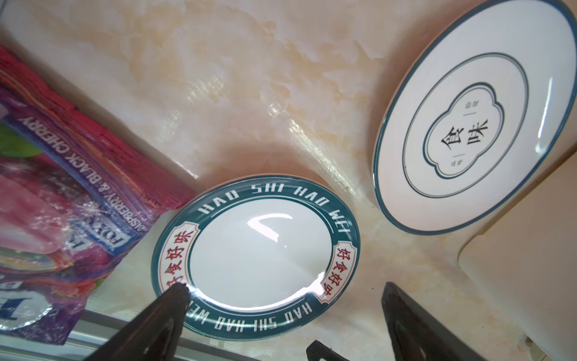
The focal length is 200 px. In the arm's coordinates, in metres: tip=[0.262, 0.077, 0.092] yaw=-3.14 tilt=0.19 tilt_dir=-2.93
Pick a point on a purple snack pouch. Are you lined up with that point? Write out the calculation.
Purple snack pouch: pixel (62, 187)
Where the gripper would land: (264, 204)
Error right in the picture: about -0.105 m
Error up in the picture: about 0.037 m
Picture right, in the arm's axes = (cos(yaw), sin(yaw)) = (cos(-3.14), sin(-3.14)) = (-1.000, -0.002)
Picture up, in the arm's axes = (-sin(yaw), cos(yaw)) = (0.002, -1.000)
Move = error right * picture right + error up * picture up = -0.105 * (-1.000, -0.002) + 0.037 * (0.002, -1.000) = (0.105, -0.037) m
Goal = tip + move = (0.262, 0.077) + (0.105, -0.037) = (0.367, 0.040) m
Distance to move = sqrt(0.105^2 + (-0.037)^2) = 0.111 m
Lined up (within 0.02 m)? 0.111 >= 0.02, so no
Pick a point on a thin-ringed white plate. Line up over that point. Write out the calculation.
Thin-ringed white plate: pixel (474, 125)
Where the gripper would land: (264, 204)
Error right in the picture: about 0.185 m
Error up in the picture: about 0.052 m
Picture right, in the arm's axes = (cos(yaw), sin(yaw)) = (cos(-3.14), sin(-3.14)) = (-1.000, -0.002)
Picture up, in the arm's axes = (-sin(yaw), cos(yaw)) = (0.002, -1.000)
Move = error right * picture right + error up * picture up = 0.185 * (-1.000, -0.002) + 0.052 * (0.002, -1.000) = (-0.185, -0.052) m
Goal = tip + move = (0.262, 0.077) + (-0.185, -0.052) = (0.077, 0.025) m
Distance to move = sqrt((-0.185)^2 + (-0.052)^2) = 0.192 m
Already lined up (within 0.02 m)? 0.192 >= 0.02, so no
